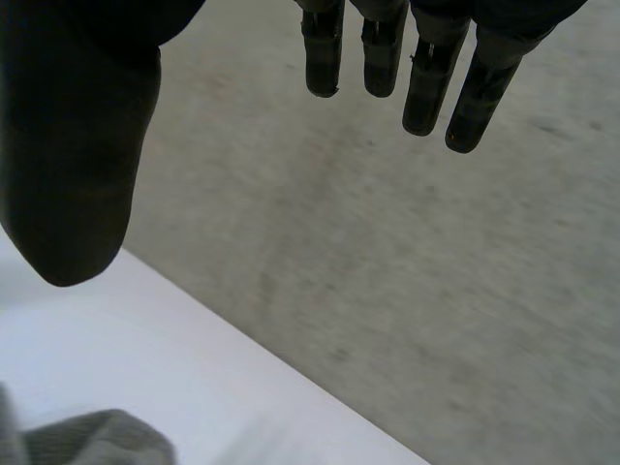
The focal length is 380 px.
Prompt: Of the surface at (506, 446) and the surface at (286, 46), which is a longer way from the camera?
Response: surface at (286, 46)

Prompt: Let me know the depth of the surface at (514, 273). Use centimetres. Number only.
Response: 60.1

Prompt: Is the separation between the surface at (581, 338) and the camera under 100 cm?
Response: yes

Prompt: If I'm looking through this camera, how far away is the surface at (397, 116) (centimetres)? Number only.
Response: 65.6

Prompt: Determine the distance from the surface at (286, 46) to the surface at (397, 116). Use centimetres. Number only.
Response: 25.3

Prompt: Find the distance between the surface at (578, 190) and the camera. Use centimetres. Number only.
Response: 57.5

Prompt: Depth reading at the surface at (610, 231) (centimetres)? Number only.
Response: 56.3

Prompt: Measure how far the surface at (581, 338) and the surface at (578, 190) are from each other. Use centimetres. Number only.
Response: 22.5

